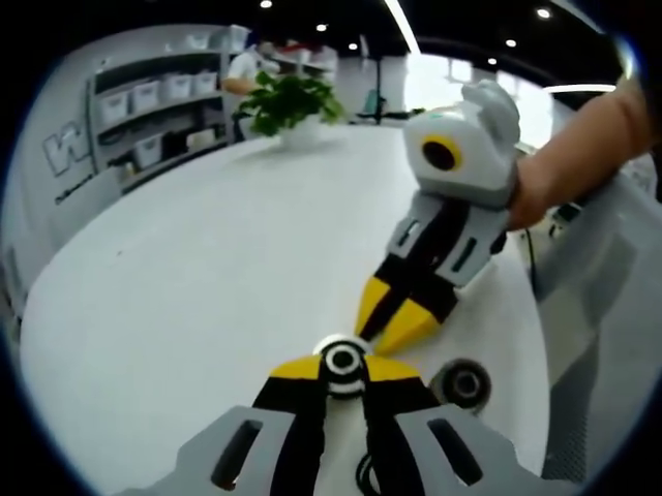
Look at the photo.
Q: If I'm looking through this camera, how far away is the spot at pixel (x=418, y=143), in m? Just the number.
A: 0.120
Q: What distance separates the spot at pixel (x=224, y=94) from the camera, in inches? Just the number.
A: 60.0
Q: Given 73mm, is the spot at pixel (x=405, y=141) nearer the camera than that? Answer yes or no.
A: no
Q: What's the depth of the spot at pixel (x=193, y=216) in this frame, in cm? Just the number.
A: 32.7
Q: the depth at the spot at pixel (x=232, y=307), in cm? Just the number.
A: 17.7
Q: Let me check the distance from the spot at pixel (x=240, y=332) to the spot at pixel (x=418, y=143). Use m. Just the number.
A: 0.189
